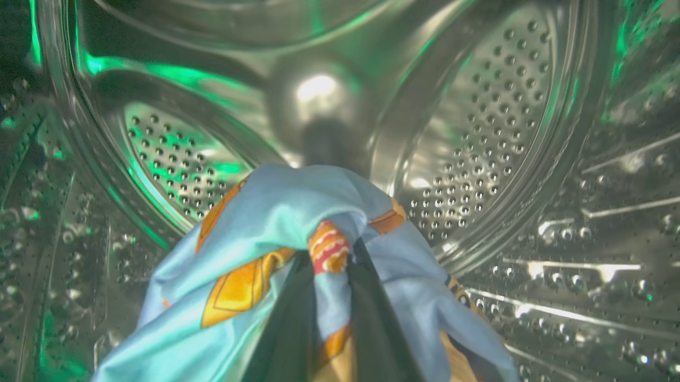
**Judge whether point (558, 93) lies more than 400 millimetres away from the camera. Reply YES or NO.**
NO

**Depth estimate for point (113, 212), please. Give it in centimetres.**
Approximately 28.6 centimetres

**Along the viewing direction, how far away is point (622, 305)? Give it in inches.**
Approximately 7.7 inches

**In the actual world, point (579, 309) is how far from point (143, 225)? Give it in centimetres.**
Approximately 46.3 centimetres

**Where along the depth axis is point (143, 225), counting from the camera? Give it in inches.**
Approximately 12.2 inches

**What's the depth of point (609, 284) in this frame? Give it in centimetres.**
Approximately 21.0 centimetres

